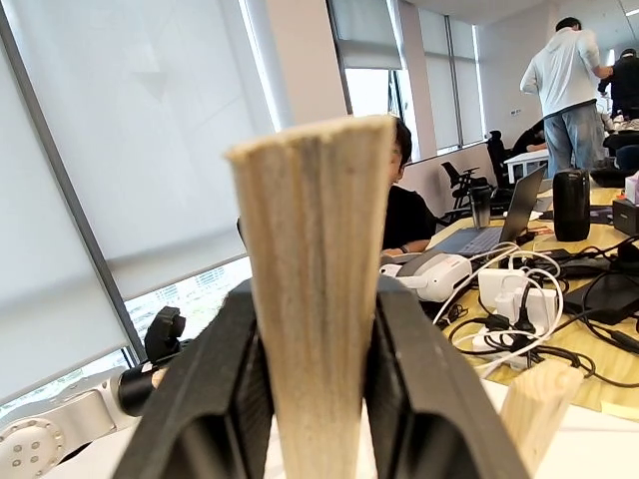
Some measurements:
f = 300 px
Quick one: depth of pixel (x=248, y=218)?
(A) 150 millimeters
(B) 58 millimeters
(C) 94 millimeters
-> B
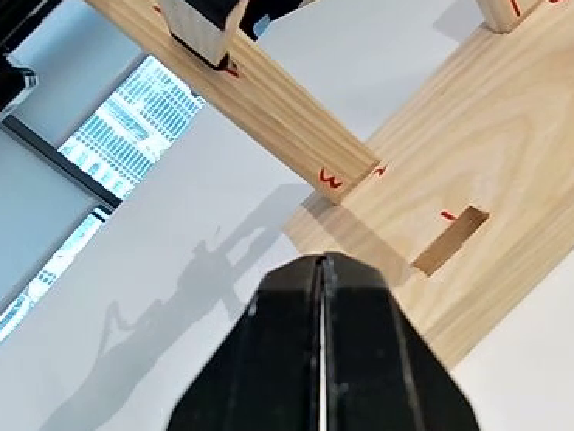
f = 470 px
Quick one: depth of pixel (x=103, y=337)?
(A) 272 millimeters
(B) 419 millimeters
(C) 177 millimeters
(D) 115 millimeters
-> B
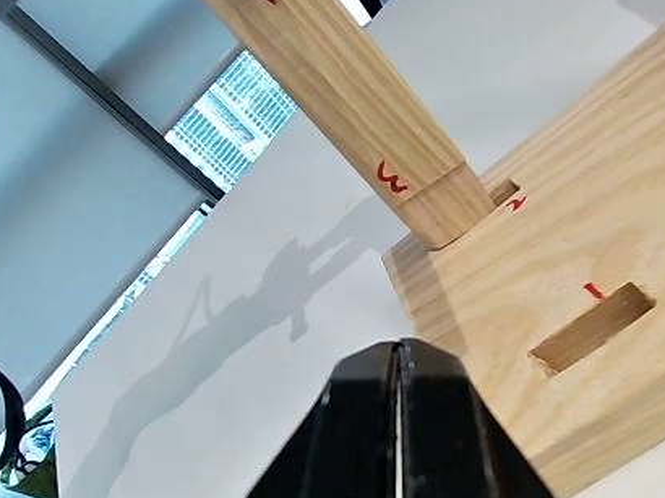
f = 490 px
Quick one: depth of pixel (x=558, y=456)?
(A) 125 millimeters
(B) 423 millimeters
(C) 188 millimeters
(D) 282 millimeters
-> A
